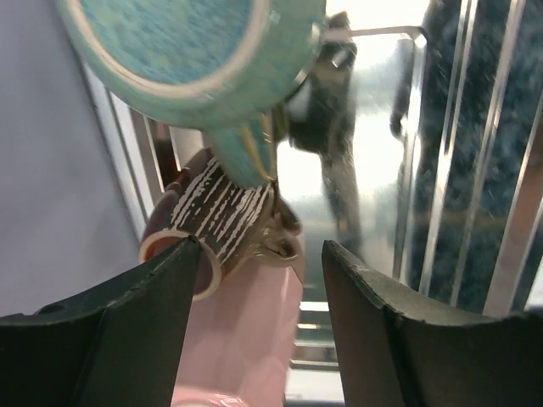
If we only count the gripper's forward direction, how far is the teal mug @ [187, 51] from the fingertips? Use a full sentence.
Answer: The along-axis distance from the fingertips to the teal mug @ [187, 51] works out to 0.03 m.
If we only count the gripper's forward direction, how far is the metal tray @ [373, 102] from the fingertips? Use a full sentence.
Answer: The along-axis distance from the fingertips to the metal tray @ [373, 102] works out to 0.09 m.
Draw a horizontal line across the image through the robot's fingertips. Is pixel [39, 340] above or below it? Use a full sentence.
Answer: In the image, pixel [39, 340] is below the robot's fingertips.
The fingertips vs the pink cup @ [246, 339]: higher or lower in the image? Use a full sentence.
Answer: In the image, the fingertips appear higher than the pink cup @ [246, 339].
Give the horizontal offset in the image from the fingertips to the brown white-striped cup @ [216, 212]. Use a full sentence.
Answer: The side-to-side move that centers the gripper on the brown white-striped cup @ [216, 212] is 0.02 m to the left.
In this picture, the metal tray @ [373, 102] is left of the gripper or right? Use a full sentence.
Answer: Relative to the gripper, the metal tray @ [373, 102] is on the right.
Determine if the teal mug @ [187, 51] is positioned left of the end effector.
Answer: yes
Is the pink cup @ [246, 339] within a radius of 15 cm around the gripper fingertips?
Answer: yes
